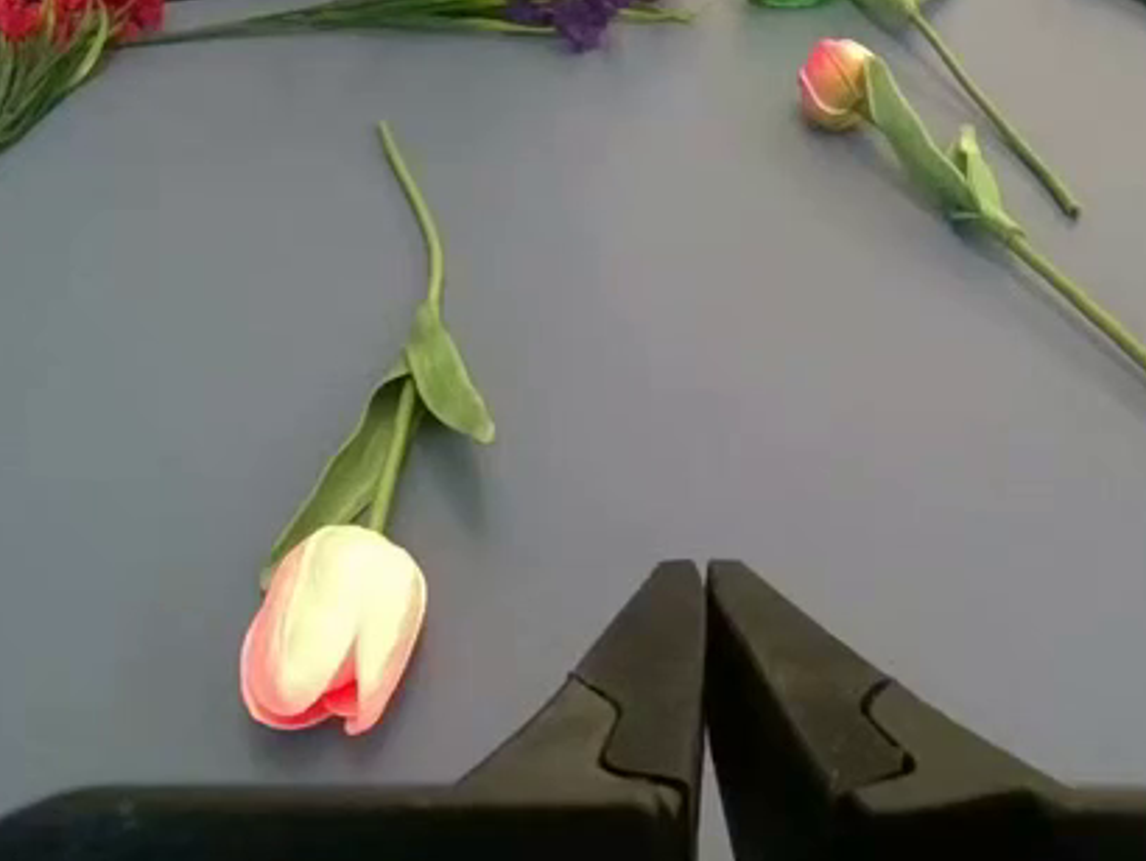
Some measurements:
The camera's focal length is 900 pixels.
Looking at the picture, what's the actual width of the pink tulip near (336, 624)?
Approximately 0.034 m.
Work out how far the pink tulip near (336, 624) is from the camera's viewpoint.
Approximately 0.190 m.
